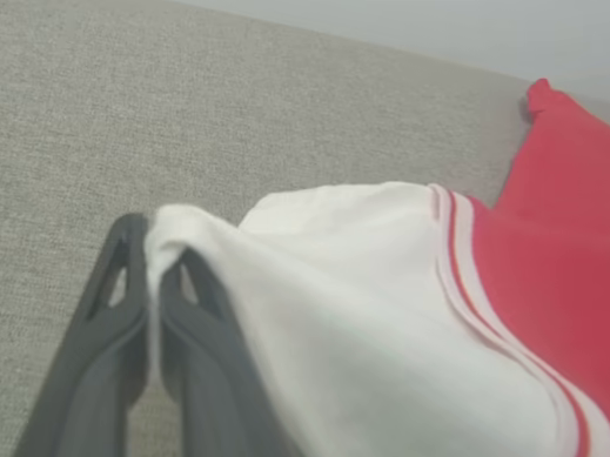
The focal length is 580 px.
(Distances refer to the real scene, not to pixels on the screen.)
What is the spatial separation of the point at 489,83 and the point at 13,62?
0.329m

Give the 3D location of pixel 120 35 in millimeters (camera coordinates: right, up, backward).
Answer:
(-110, 116, -325)

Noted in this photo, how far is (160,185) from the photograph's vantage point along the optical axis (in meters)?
0.233

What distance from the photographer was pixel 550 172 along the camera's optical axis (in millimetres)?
347

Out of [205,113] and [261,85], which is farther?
[261,85]

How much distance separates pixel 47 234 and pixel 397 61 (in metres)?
0.306

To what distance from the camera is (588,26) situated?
2.162 feet

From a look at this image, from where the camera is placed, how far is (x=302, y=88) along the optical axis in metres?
0.341

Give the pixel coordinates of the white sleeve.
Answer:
(368, 349)

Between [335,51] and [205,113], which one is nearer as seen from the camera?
[205,113]

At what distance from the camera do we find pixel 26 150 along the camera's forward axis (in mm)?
221

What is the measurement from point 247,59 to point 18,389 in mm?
255

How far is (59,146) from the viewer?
23.0 centimetres

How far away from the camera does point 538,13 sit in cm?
64.0

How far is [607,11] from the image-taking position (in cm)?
65.1

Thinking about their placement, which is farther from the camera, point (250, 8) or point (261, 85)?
point (250, 8)

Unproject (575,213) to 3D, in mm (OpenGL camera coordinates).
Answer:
(132, 9, -320)

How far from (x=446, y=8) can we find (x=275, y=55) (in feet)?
1.049
